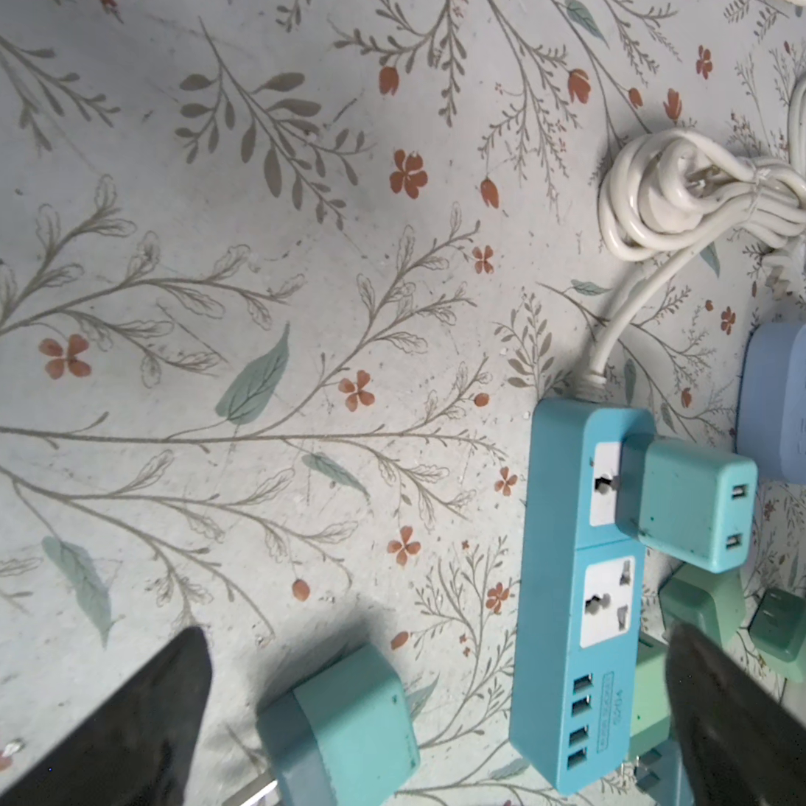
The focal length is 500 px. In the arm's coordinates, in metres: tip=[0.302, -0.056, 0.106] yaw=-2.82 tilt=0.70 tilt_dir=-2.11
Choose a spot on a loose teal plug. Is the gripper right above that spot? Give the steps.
Loose teal plug: at (341, 732)
Spot straight below the gripper: (287, 519)
Gap right in the image ≈ 0.010 m
Gap up in the image ≈ -0.061 m
Image right, in the arm's axes = (cos(yaw), sin(yaw)) = (cos(-2.82), sin(-2.82)) = (-0.949, -0.316)
Image up, in the arm's axes = (-sin(yaw), cos(yaw)) = (0.316, -0.949)
Move = gap right × image right + gap up × image up = 0.010 × (-0.949, -0.316) + (-0.061) × (0.316, -0.949) = (-0.029, 0.055) m
Goal = tip + move = (0.302, -0.056) + (-0.029, 0.055) = (0.273, -0.001) m
Length of the move = √((-0.029)² + 0.055²) = 0.062 m
Lined up (within 0.02 m)? 0.062 ≥ 0.02, so no
